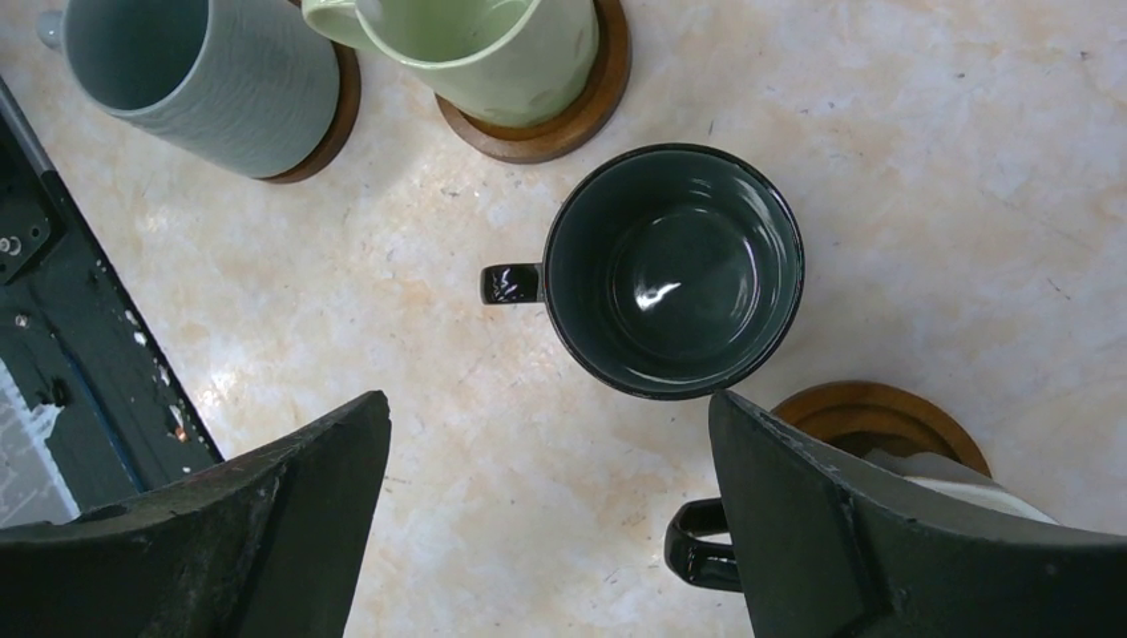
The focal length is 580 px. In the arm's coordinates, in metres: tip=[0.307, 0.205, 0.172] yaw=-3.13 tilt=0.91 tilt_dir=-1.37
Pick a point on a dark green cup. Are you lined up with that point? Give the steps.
Dark green cup: pixel (667, 275)
Going straight down, the gripper lands at: (592, 383)
Gap right in the picture ≈ 0.023 m
Gap up in the picture ≈ 0.047 m
Picture right, in the arm's axes = (cos(yaw), sin(yaw)) = (cos(-3.13), sin(-3.13)) = (-1.000, -0.012)
Picture up, in the arm's axes = (-sin(yaw), cos(yaw)) = (0.012, -1.000)
Move = gap right · picture right + gap up · picture up = 0.023 · (-1.000, -0.012) + 0.047 · (0.012, -1.000) = (-0.022, -0.047) m
New position = tip + move = (0.307, 0.205) + (-0.022, -0.047) = (0.285, 0.158) m
Length of the move = √((-0.022)² + (-0.047)²) = 0.052 m
Lined up (within 0.02 m)? 0.052 ≥ 0.02, so no
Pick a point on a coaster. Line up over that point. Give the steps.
Coaster: pixel (859, 415)
Going straight down, the gripper lands at: (592, 383)
Gap right in the picture ≈ 0.109 m
Gap up in the picture ≈ -0.019 m
Picture right, in the arm's axes = (cos(yaw), sin(yaw)) = (cos(-3.13), sin(-3.13)) = (-1.000, -0.012)
Picture up, in the arm's axes = (-sin(yaw), cos(yaw)) = (0.012, -1.000)
Move = gap right · picture right + gap up · picture up = 0.109 · (-1.000, -0.012) + (-0.019) · (0.012, -1.000) = (-0.109, 0.018) m
New position = tip + move = (0.307, 0.205) + (-0.109, 0.018) = (0.198, 0.223) m
Length of the move = √((-0.109)² + 0.018²) = 0.110 m
Already lined up (within 0.02 m)? 0.110 ≥ 0.02, so no
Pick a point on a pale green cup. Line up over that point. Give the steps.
Pale green cup: pixel (499, 52)
Going straight down, the gripper lands at: (592, 383)
Gap right in the picture ≈ -0.035 m
Gap up in the picture ≈ 0.123 m
Picture right, in the arm's axes = (cos(yaw), sin(yaw)) = (cos(-3.13), sin(-3.13)) = (-1.000, -0.012)
Picture up, in the arm's axes = (-sin(yaw), cos(yaw)) = (0.012, -1.000)
Move = gap right · picture right + gap up · picture up = -0.035 · (-1.000, -0.012) + 0.123 · (0.012, -1.000) = (0.036, -0.123) m
New position = tip + move = (0.307, 0.205) + (0.036, -0.123) = (0.343, 0.082) m
Length of the move = √(0.036² + (-0.123)²) = 0.128 m
Already lined up (within 0.02 m)? 0.128 ≥ 0.02, so no
